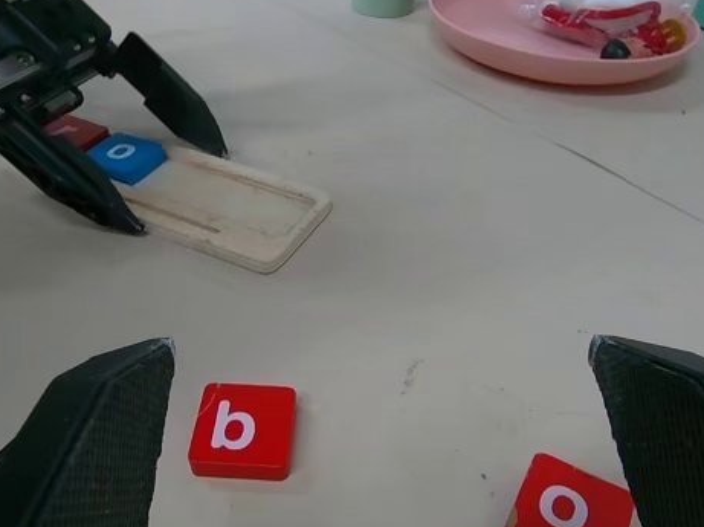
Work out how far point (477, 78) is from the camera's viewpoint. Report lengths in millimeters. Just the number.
404

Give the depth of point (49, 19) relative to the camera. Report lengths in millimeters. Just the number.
266

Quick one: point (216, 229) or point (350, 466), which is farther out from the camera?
point (216, 229)

